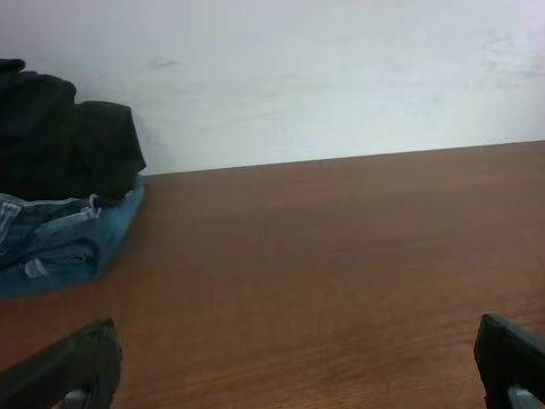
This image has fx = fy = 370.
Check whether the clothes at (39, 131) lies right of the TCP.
No.
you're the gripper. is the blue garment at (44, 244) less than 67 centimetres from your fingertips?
Yes.
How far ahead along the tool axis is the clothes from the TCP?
26.9 centimetres.
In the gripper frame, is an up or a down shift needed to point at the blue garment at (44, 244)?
Down.
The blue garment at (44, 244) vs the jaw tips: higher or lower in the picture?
Higher.
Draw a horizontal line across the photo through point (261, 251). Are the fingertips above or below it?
Below.
